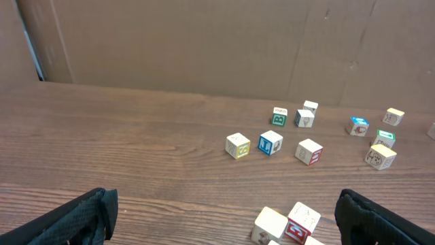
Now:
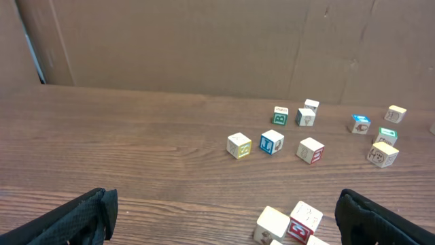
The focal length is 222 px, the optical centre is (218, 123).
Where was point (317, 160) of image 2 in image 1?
[315, 162]
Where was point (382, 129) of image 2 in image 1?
[380, 132]
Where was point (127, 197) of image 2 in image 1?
[125, 196]
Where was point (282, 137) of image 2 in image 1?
[281, 137]
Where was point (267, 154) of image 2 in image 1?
[266, 154]
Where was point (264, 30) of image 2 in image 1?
[265, 31]
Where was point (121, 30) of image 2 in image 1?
[121, 28]
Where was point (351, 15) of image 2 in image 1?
[351, 17]
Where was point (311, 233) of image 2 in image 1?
[309, 234]
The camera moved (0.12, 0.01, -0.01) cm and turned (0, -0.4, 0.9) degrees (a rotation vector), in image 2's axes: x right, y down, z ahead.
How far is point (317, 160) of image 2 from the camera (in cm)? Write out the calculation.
In image 1: (315, 162)
Lens distortion: small
With the camera's turn undone = (315, 162) rotated by (0, 0.4, -0.9) degrees = (317, 161)
Shift in y = 161 − 160 = 1 px, too small to triangulate
Depth by eye ≈ 38.8 cm
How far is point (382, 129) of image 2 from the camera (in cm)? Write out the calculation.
In image 1: (380, 132)
Lens distortion: small
With the camera's turn undone = (380, 132) rotated by (0, 0.4, -0.9) degrees = (383, 129)
Shift in x = 383 − 382 = 1 px, too small to triangulate
Depth by eye ≈ 43.1 cm
